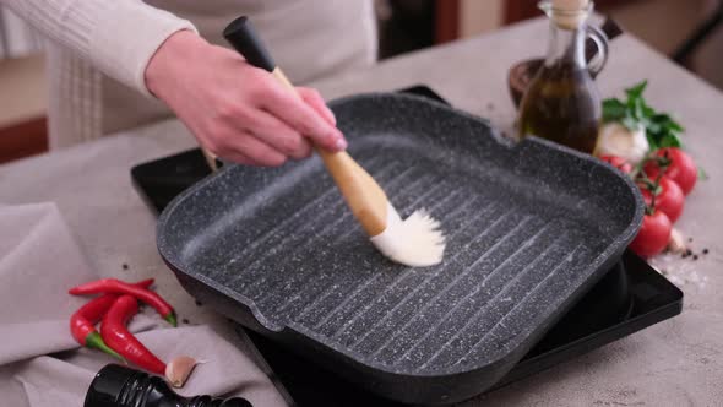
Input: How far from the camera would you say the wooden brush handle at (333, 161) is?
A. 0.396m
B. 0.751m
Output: B
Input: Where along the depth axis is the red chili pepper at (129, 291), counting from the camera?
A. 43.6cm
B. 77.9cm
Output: B
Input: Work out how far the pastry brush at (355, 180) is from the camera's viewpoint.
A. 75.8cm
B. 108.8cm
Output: A
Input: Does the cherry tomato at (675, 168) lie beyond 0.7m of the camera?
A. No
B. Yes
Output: B
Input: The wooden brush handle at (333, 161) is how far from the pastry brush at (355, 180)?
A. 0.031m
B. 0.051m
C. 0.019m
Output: C
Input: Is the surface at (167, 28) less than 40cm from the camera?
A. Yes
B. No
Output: B
